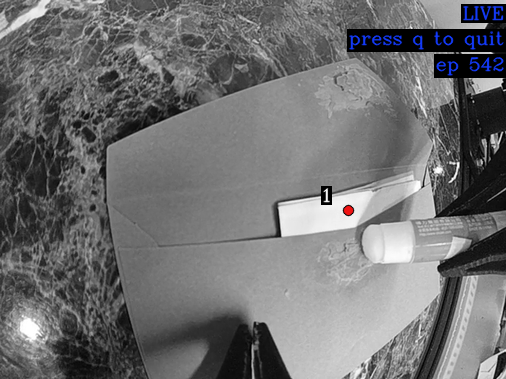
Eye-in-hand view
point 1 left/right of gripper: right
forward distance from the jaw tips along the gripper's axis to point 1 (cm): 5
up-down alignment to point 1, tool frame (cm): 3 up
